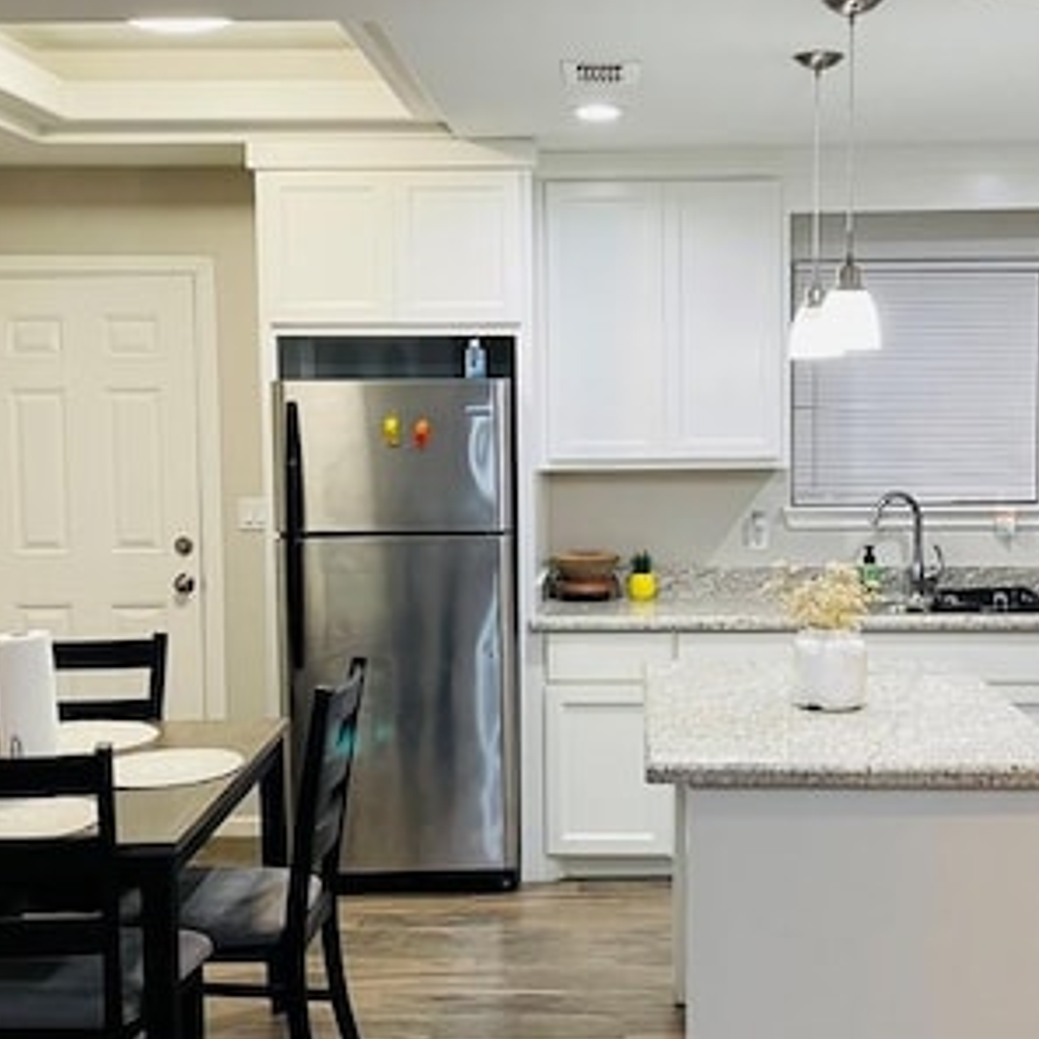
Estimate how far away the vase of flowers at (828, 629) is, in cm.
341.0
